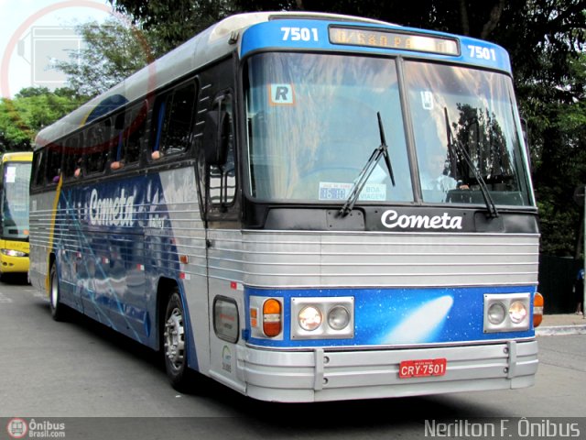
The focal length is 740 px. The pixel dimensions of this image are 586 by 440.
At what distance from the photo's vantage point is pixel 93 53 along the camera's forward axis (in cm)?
3612

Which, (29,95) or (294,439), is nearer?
(294,439)

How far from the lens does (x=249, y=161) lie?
582 cm

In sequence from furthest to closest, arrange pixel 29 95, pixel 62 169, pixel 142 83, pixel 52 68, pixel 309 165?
pixel 29 95, pixel 52 68, pixel 62 169, pixel 142 83, pixel 309 165

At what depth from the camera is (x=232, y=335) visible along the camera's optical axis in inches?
240

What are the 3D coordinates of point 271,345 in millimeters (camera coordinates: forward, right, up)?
(5582, -161, -937)

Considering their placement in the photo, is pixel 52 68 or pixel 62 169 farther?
pixel 52 68

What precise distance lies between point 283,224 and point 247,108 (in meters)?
1.00

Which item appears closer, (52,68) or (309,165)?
(309,165)

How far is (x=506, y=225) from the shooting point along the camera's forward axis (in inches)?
248

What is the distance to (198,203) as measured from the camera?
23.0ft

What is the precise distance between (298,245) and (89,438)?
2.38m

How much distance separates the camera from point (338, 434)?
616cm

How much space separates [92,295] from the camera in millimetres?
11133

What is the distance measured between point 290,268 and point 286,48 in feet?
5.69

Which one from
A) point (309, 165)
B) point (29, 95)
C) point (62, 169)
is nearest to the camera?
point (309, 165)

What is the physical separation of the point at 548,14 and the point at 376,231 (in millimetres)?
11463

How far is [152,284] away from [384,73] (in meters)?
3.77

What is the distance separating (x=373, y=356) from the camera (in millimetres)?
5738

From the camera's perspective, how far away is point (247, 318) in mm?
5785

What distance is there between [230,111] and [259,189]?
0.87 m

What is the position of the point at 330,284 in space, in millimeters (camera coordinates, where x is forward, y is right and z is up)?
(5695, 284, -494)

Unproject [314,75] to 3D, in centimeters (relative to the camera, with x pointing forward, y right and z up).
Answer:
(592, 17, 115)
